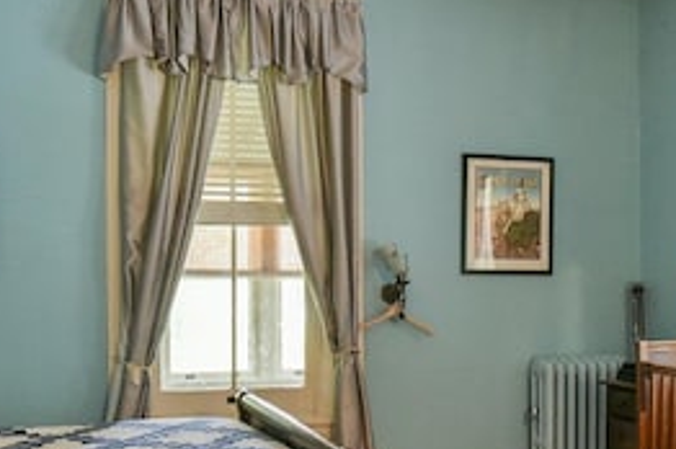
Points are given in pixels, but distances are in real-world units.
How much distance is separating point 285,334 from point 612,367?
1614mm

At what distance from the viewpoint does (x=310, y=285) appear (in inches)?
161

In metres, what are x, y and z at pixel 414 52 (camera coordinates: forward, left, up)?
(4.38, -0.36, 0.81)

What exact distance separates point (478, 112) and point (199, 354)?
1.79 metres

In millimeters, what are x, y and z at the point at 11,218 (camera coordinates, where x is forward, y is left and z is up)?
(3803, 1383, 22)

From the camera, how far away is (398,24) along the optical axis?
436 centimetres

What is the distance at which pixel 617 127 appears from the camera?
4.71 m

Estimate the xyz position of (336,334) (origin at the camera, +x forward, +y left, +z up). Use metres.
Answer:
(4.07, 0.01, -0.50)

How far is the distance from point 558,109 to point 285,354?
1865 millimetres

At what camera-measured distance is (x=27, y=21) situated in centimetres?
387

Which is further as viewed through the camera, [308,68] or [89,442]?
[308,68]

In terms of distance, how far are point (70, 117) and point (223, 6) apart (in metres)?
0.81

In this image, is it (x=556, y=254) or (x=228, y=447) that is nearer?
(x=228, y=447)

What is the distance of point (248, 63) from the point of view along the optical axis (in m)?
4.03

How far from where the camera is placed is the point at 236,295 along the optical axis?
4088mm

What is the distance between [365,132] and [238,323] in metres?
1.07

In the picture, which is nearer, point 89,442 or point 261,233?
point 89,442

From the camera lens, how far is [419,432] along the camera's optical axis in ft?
14.1

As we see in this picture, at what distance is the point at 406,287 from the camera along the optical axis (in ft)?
14.0

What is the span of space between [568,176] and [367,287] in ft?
4.02

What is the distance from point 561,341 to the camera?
455cm
